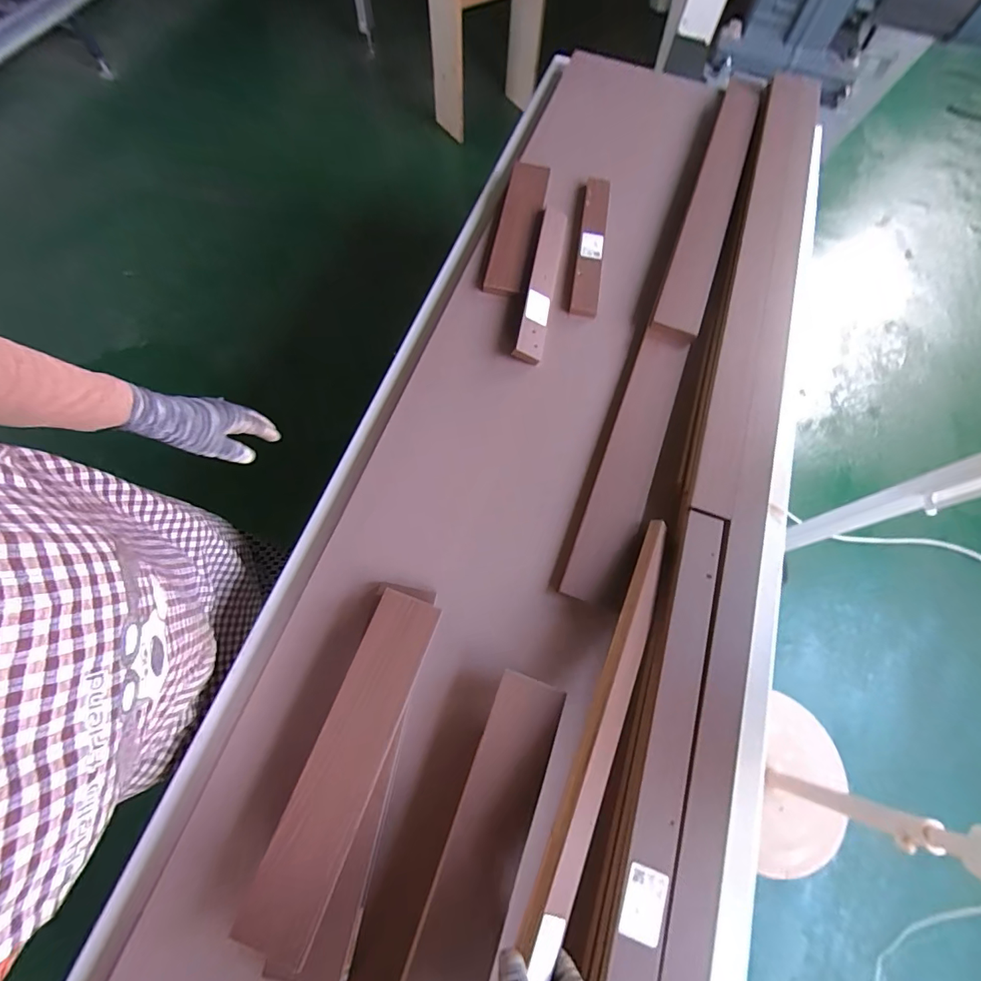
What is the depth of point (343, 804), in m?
0.480
